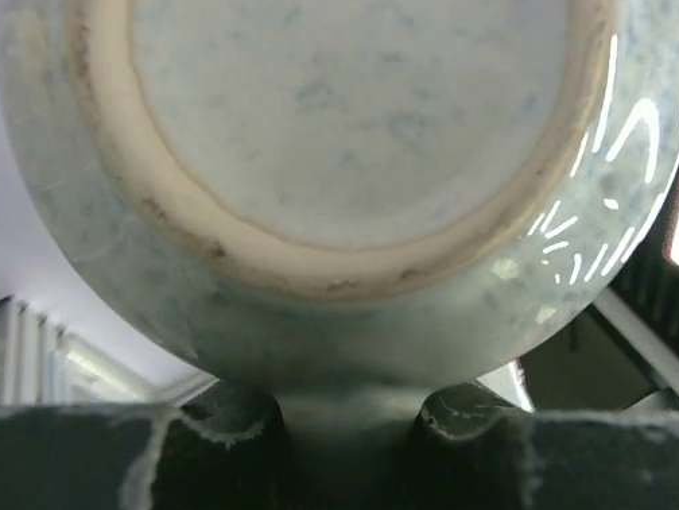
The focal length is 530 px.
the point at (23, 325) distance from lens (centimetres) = 60.4
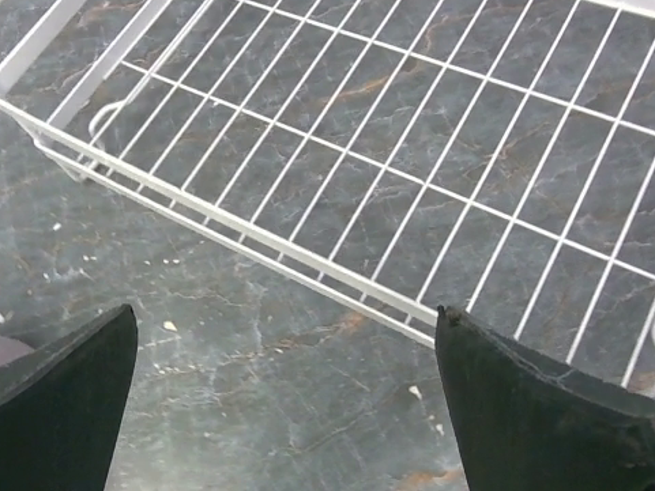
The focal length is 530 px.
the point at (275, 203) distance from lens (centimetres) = 37.2
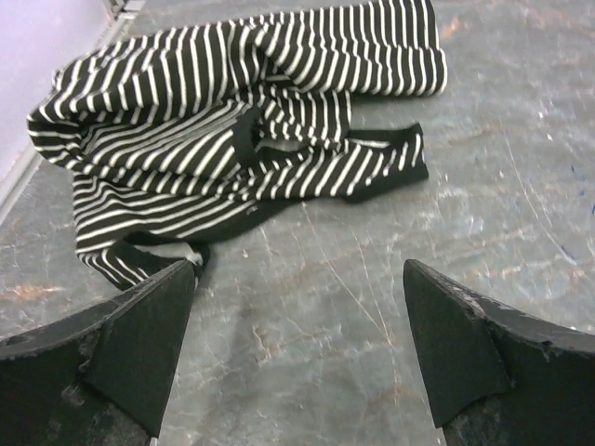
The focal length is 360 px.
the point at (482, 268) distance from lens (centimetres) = 22.1
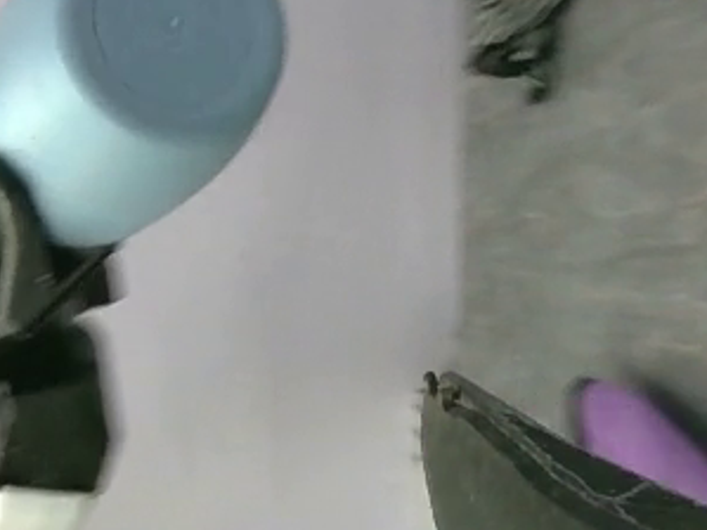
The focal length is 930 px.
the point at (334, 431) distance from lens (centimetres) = 96.0
